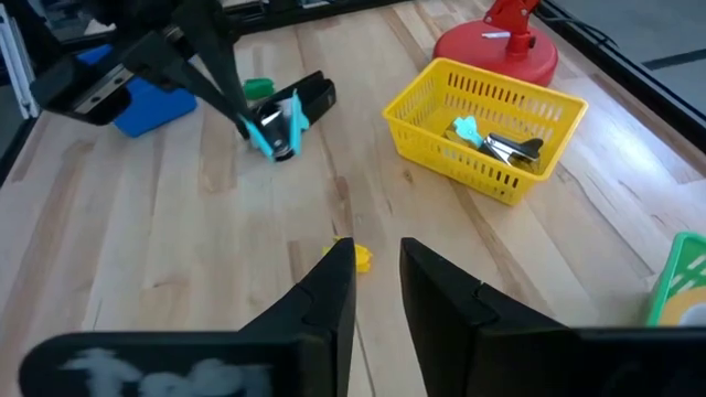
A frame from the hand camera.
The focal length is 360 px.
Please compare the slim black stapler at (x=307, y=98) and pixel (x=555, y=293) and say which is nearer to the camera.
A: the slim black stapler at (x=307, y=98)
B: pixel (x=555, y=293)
B
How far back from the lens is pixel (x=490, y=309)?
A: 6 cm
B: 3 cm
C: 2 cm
A
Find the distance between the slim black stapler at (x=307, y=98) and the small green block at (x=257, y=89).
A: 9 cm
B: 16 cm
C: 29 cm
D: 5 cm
A
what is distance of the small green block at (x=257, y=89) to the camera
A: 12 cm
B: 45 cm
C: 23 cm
B
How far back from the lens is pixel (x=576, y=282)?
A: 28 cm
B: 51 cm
A
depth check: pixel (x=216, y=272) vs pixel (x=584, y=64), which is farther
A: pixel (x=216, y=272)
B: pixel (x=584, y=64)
B
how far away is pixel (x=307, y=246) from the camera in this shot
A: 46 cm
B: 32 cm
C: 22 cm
B
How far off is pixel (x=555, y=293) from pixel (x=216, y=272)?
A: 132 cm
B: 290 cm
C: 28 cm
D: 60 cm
C
